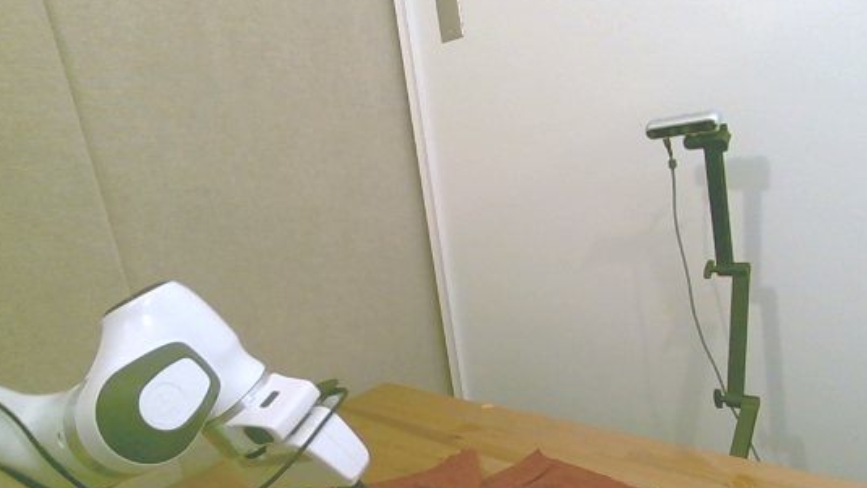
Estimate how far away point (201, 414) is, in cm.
53.1
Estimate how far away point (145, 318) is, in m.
0.546
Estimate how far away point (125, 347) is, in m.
0.525
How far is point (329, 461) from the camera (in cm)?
58.0
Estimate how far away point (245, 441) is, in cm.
59.4
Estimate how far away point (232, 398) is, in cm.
58.8
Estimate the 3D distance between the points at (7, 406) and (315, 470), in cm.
25.9
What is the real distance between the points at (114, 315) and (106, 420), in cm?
10.8
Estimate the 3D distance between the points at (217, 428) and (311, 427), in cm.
9.0
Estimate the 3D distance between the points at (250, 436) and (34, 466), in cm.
17.0
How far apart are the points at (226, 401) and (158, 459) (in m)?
0.087
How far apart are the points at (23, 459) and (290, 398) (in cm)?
21.7
